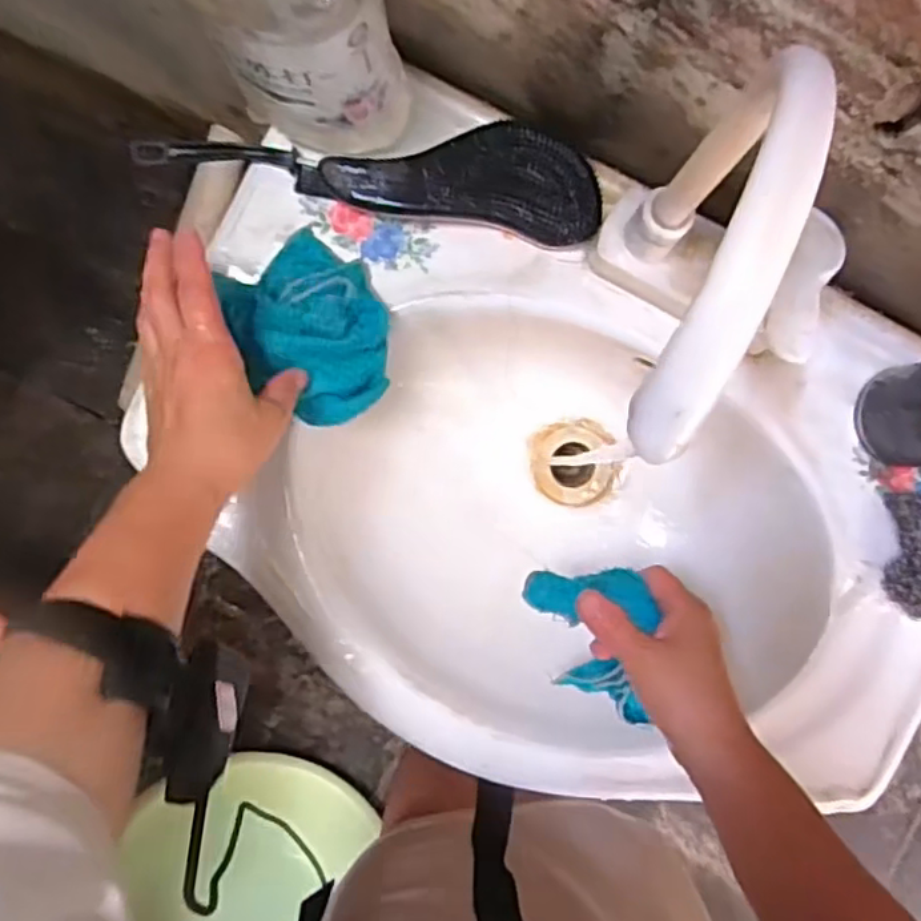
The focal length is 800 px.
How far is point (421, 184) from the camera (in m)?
0.500
